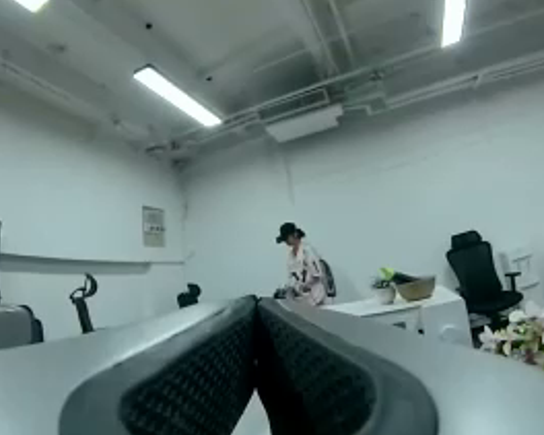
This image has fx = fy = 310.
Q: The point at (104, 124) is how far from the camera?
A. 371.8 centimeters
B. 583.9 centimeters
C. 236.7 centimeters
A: A. 371.8 centimeters
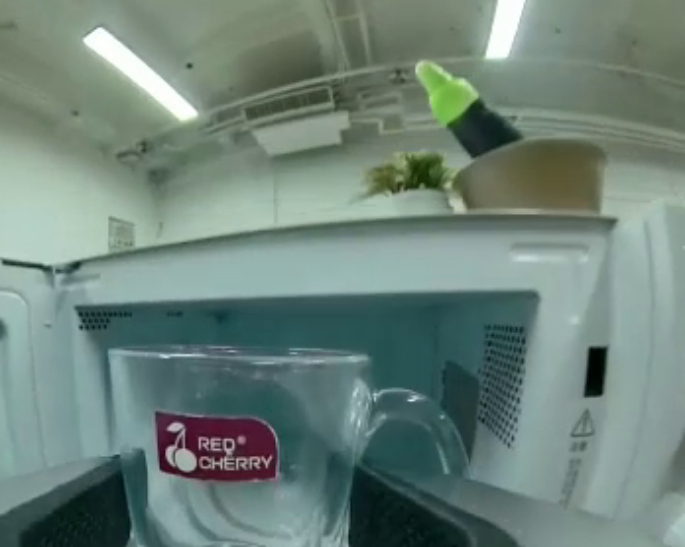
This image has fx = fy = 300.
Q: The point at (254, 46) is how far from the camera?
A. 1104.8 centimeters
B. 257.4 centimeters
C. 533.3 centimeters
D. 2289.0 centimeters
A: B. 257.4 centimeters
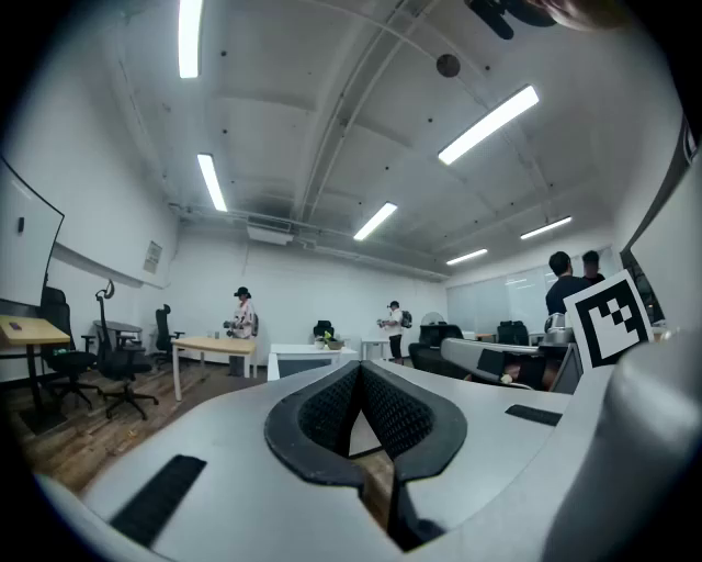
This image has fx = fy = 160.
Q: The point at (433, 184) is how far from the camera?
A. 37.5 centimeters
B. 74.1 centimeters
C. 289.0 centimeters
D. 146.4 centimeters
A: C. 289.0 centimeters
